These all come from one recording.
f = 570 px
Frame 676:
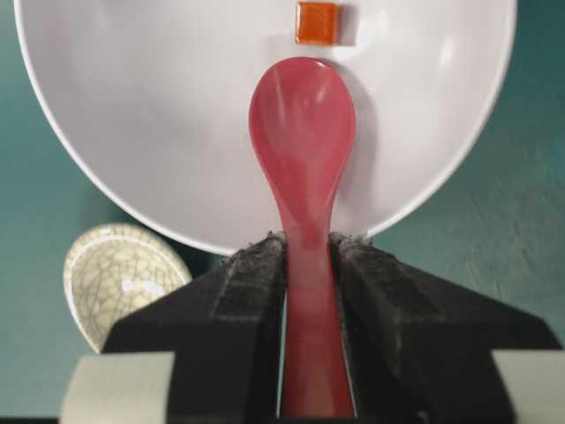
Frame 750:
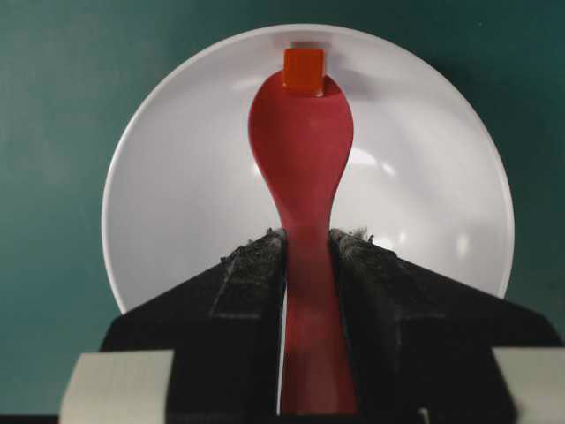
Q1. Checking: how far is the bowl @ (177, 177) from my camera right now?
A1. Somewhere near 9.7 inches.

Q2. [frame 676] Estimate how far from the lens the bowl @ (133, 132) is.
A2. Close to 8.2 inches.

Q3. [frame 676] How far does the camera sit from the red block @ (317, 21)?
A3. Somewhere near 8.3 inches.

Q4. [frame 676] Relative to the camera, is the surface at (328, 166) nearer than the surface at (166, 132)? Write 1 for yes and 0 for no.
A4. 1

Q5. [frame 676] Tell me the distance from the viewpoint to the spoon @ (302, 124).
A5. Roughly 7.5 inches.

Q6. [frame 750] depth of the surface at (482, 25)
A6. About 10.1 inches from the camera.

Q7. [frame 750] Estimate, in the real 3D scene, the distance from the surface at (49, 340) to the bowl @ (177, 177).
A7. That's roughly 5.1 inches.

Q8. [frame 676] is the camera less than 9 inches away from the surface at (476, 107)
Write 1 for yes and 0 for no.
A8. 1

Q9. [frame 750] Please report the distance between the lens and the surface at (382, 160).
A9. 10.1 inches.

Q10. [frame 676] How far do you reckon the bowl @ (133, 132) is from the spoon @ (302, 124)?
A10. Roughly 2.5 inches in a straight line.

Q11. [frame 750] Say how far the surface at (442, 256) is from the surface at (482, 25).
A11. My estimate is 4.2 inches.

